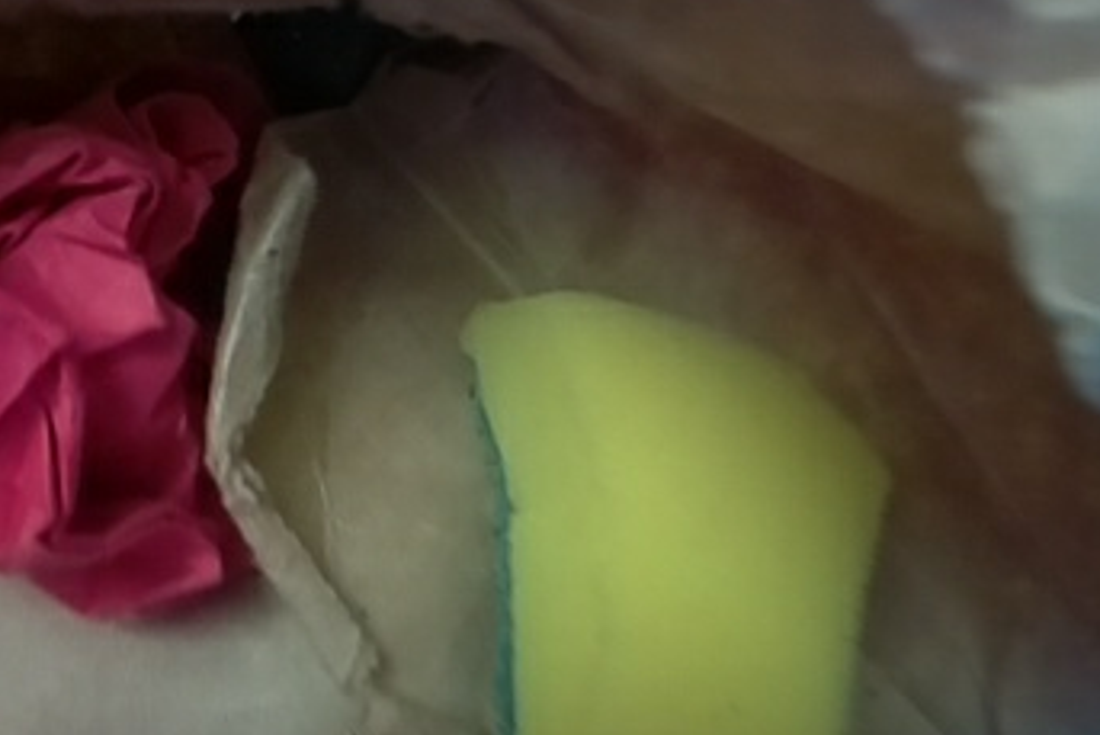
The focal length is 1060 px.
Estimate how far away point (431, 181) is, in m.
0.134
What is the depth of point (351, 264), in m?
0.129
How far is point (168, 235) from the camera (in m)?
0.097
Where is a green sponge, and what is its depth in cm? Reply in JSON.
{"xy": [691, 499], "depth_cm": 10.4}
